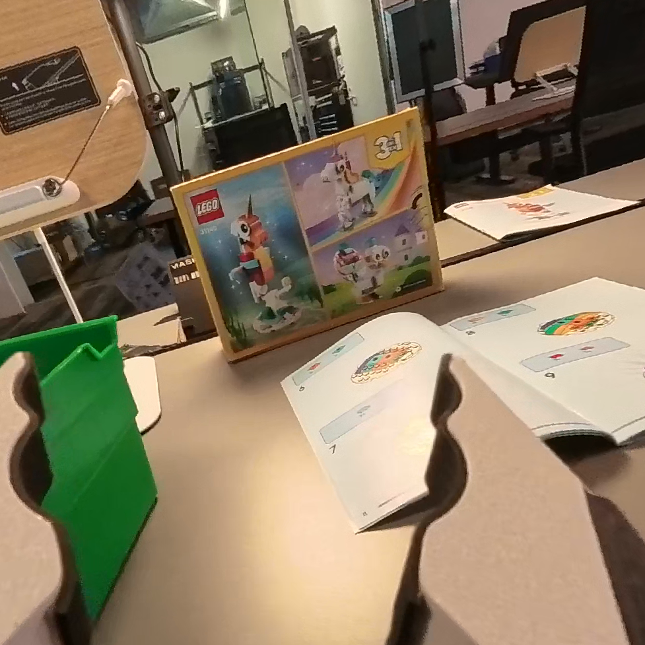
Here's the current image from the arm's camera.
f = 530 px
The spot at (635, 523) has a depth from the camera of 20cm.
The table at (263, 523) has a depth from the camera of 24cm.
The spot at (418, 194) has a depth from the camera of 45cm.
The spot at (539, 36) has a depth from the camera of 261cm.
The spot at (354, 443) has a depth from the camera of 28cm.
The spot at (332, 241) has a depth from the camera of 43cm.
